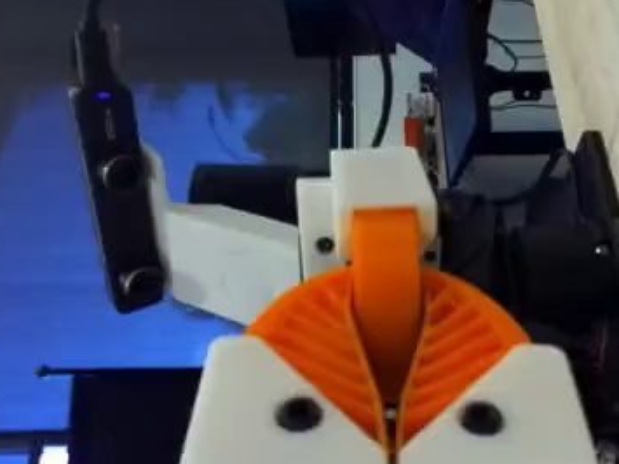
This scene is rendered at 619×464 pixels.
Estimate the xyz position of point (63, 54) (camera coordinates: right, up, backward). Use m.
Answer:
(-1.101, 0.801, -3.027)

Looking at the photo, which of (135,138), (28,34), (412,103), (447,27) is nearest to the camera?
(135,138)

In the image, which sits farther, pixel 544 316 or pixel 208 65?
pixel 208 65

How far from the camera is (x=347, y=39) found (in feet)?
6.607

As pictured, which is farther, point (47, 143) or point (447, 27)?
point (47, 143)

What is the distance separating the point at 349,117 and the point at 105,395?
1424 mm

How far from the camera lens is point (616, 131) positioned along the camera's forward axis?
404 mm

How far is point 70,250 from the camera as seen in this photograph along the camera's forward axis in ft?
8.718

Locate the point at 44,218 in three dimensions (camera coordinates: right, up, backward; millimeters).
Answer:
(-1067, 52, -2718)

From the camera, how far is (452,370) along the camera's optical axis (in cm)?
15.4

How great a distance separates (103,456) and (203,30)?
1.979 meters

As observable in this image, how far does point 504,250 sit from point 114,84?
24.0cm

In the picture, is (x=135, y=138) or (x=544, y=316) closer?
(x=135, y=138)

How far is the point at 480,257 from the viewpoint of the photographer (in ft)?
1.110

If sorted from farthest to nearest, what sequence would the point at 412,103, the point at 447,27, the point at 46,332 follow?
the point at 46,332 > the point at 412,103 > the point at 447,27

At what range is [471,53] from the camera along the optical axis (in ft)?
2.816

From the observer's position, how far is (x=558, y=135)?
2239 mm

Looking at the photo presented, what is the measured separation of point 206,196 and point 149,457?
4.339ft

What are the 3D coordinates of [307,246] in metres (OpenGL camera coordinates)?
(0.000, -0.007, -0.284)

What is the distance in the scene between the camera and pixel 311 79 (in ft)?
8.997

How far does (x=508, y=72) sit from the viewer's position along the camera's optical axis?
39.78 inches

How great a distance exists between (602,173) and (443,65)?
27.50 inches

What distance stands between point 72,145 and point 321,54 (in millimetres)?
1304
